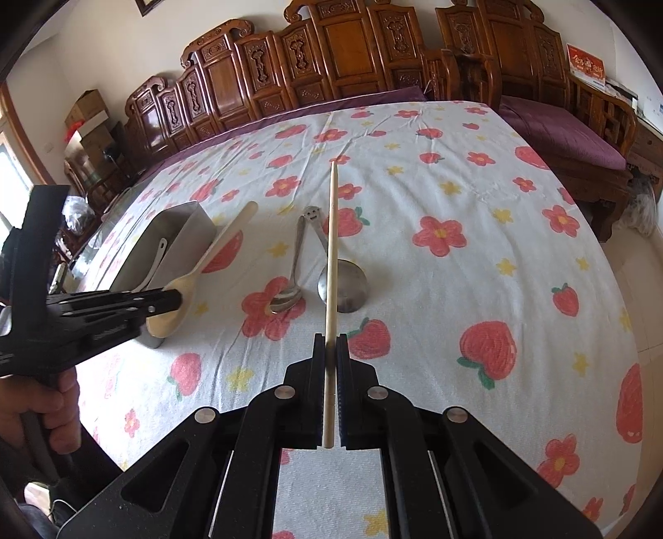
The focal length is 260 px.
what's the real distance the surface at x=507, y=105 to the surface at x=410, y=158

0.732m

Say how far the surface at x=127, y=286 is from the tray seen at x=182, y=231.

0.138m

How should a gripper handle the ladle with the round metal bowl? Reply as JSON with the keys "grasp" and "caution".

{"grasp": "close the jaws on the narrow handle", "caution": "the smooth metal bowl may make it tip or swing when lifted"}

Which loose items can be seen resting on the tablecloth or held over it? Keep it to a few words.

Grey container, metal spoon, metal ladle, pale long-handled utensil, thin stick

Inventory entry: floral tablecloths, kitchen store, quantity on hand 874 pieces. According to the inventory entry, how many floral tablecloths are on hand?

There are 874 pieces on hand.

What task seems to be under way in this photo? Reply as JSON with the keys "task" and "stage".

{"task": "picking up and sorting utensils on a table", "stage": "a thin stick is between the gripper's jaws"}

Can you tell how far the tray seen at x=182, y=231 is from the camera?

0.280m

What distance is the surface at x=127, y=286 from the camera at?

0.294m

